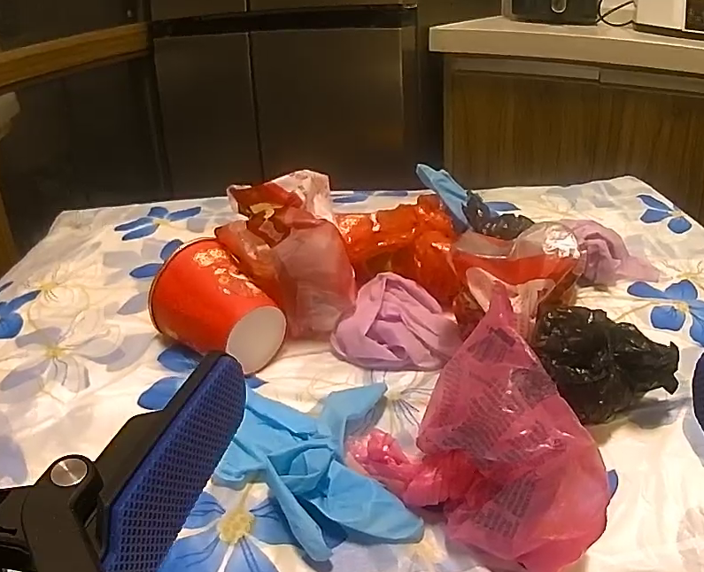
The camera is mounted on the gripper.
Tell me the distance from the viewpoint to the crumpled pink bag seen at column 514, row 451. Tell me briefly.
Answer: It's about 20.6 centimeters away.
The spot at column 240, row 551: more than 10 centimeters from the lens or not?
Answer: yes
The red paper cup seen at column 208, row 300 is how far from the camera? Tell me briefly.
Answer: Its depth is about 34.4 centimeters.
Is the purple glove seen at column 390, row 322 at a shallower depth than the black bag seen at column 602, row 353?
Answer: no
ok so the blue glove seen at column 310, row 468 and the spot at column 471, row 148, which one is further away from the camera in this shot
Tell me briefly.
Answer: My answer is the spot at column 471, row 148.
